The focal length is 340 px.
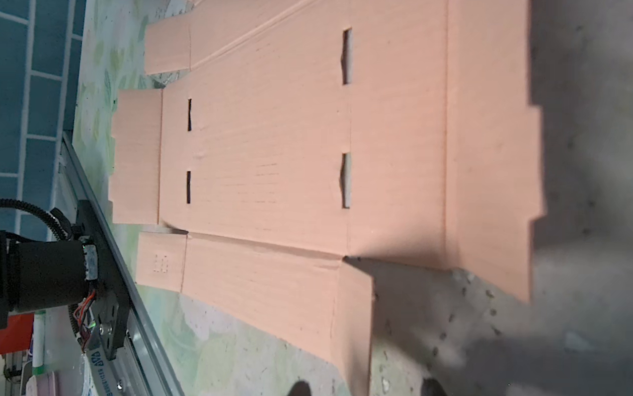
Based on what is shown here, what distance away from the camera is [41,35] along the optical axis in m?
0.55

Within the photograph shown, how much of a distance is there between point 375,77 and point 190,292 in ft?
0.60

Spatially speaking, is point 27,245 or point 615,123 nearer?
point 615,123

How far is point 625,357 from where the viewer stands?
6.8 centimetres

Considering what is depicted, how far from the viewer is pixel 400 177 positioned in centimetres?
11.3

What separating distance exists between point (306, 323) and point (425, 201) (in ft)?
0.25

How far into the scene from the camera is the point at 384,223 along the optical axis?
0.388ft

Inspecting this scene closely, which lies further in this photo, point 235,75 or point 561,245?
point 235,75

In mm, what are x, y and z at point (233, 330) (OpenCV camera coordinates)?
(-45, 69, 197)

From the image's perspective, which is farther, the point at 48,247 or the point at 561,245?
the point at 48,247

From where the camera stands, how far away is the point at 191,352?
0.786 feet

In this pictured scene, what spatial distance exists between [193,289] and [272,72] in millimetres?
141

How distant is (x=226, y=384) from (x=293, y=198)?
0.388ft

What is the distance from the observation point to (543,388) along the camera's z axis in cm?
8.0

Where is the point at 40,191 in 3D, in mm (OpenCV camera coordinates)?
(-454, -10, 636)

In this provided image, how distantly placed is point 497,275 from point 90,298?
405 mm

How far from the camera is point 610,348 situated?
0.07m

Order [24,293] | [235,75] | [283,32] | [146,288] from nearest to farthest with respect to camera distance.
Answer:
1. [283,32]
2. [235,75]
3. [146,288]
4. [24,293]

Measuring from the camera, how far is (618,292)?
69 mm

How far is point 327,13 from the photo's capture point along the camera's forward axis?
0.464 ft

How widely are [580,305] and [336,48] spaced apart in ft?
0.38

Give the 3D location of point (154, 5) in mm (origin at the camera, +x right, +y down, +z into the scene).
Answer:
(-130, -148, 304)

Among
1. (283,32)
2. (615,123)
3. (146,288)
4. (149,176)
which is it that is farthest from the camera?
(146,288)
